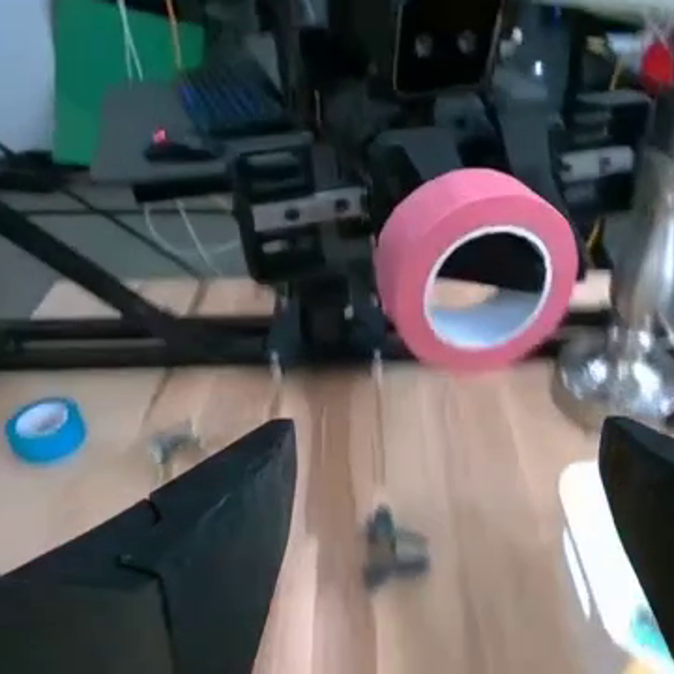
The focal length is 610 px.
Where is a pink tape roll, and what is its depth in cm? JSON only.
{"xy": [474, 205], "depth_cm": 17.2}
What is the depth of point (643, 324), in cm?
56.4
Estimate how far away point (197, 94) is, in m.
1.320
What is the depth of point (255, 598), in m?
0.085
